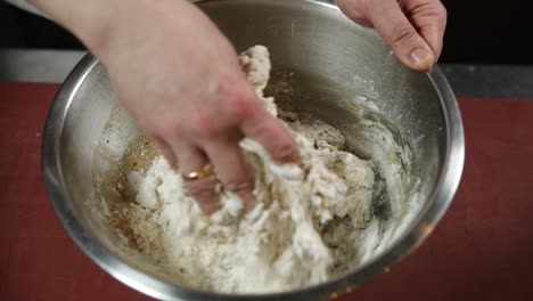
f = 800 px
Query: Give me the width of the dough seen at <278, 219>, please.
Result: About 18.0 centimeters
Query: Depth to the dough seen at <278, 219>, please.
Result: About 55.7 centimeters
